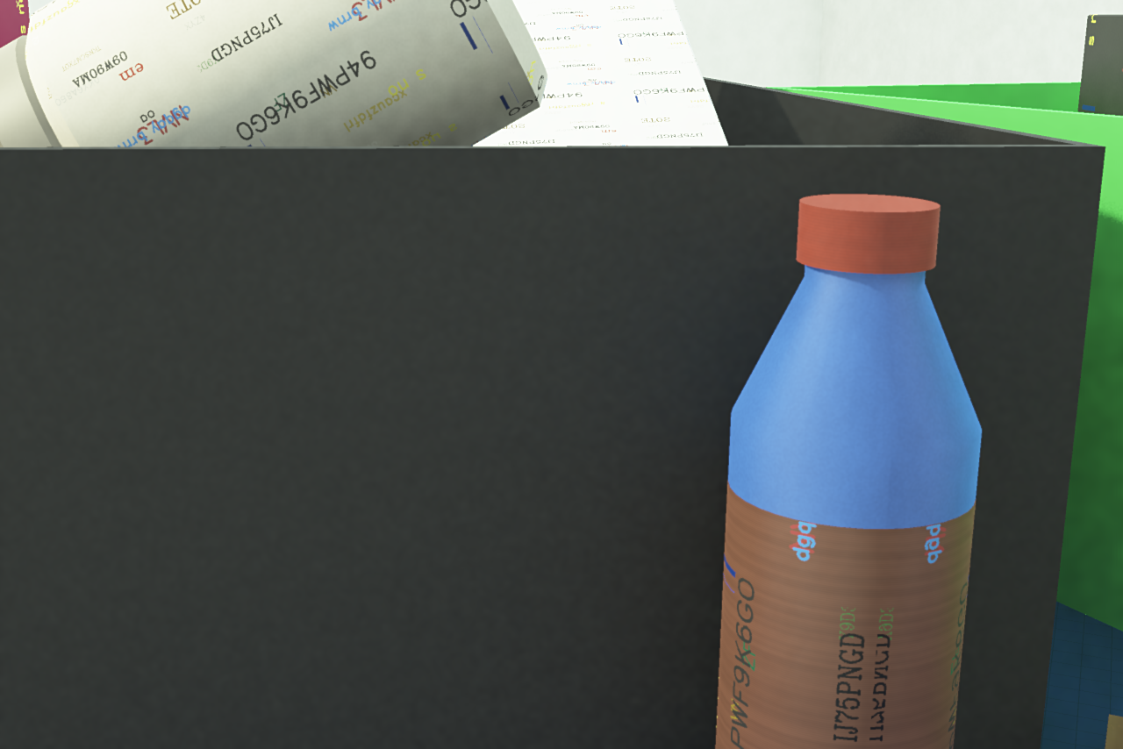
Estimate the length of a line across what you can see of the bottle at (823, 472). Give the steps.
Actual size ≈ 5.4 cm
Edges: (729, 468), (977, 480)
Size in the image = √((977 − 729)² + (480 − 468)²) = 248 px
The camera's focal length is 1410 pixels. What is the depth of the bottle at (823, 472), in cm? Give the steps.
Depth = focal length × actual size ÷ size in the image = 1410 × 5.4 ÷ 248 = 30.7 cm
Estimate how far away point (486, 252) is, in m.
0.331
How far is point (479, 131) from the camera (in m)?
0.383
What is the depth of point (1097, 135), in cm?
46.4
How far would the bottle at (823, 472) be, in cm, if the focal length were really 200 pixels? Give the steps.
Depth = focal length × actual size ÷ size in the image = 200 × 5.4 ÷ 248 = 4.4 cm
